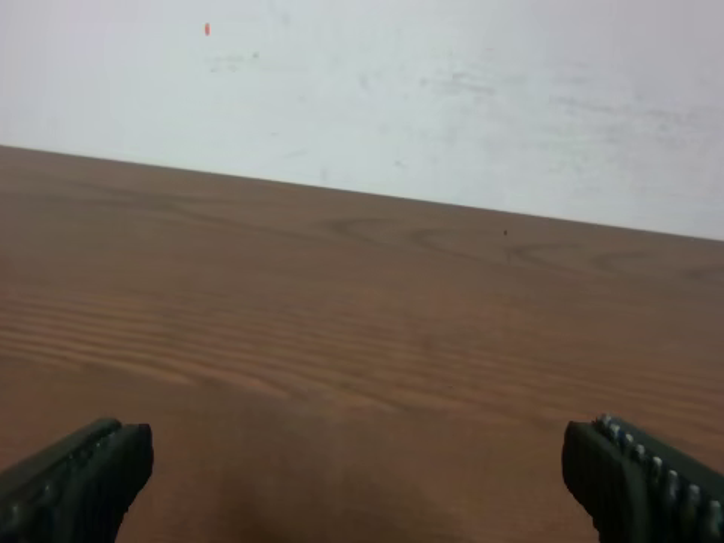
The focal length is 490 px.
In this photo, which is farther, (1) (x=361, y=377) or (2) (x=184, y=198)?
(2) (x=184, y=198)

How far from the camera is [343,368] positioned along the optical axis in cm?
35.0

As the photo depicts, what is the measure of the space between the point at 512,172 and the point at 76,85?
20.83 inches

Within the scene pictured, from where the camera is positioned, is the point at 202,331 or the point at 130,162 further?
the point at 130,162

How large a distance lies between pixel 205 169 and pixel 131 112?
10.7cm

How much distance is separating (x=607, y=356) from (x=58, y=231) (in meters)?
0.504

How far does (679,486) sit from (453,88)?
53.5 centimetres

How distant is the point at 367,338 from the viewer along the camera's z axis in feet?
1.253

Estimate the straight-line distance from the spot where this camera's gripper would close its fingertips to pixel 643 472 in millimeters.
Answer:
49

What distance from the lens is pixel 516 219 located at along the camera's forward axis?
0.603 metres

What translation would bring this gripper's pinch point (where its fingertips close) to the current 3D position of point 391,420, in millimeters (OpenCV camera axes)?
(20, 62, 220)

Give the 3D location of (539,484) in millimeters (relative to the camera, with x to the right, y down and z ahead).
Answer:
(104, 125, 286)

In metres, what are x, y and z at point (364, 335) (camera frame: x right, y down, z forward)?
(0.002, 0.050, 0.383)

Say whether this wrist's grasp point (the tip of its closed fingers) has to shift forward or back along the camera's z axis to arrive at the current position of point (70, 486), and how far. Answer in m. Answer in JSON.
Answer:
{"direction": "back", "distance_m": 0.022}

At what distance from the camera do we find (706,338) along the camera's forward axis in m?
0.431

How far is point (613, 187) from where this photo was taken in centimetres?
59.2

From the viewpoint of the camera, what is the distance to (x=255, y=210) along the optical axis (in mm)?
545

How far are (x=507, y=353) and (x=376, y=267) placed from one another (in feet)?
0.488

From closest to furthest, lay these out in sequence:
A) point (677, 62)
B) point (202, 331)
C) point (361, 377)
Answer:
point (361, 377)
point (202, 331)
point (677, 62)

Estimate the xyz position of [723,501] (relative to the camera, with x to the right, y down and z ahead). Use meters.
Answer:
(0.046, 0.029, 0.062)

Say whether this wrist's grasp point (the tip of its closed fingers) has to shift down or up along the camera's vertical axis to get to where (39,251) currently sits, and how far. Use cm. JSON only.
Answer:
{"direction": "up", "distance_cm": 5.2}

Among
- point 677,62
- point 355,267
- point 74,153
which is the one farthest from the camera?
point 74,153

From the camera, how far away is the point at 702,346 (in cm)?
42.2

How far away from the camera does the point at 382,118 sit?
0.569 metres

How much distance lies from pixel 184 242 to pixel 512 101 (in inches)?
15.14

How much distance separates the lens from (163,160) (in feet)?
2.018

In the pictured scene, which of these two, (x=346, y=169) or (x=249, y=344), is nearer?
(x=249, y=344)
